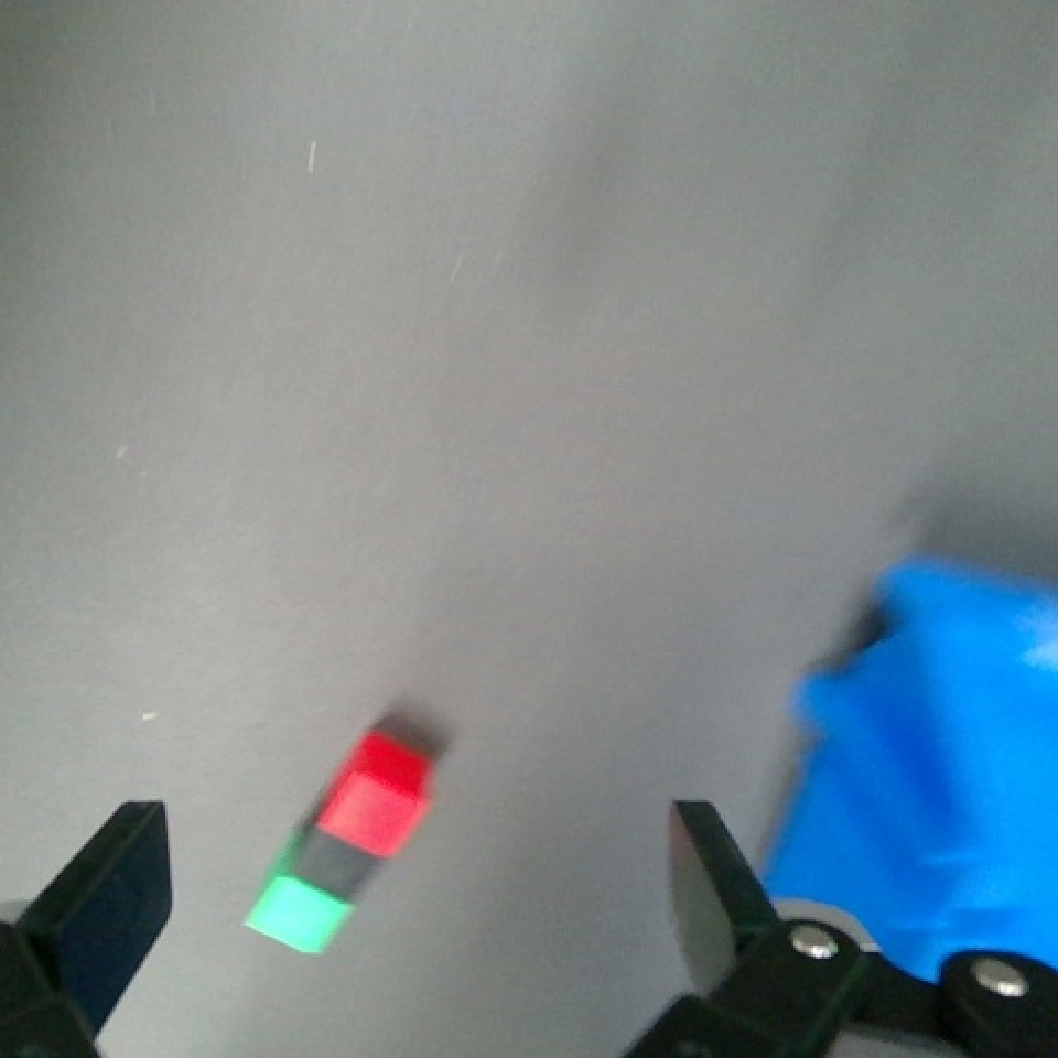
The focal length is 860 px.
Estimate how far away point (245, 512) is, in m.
0.371
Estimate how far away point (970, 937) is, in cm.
28.2
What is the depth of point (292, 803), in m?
0.413
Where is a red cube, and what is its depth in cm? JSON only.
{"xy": [380, 794], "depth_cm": 36.2}
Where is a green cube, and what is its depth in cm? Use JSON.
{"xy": [292, 913], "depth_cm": 39.6}
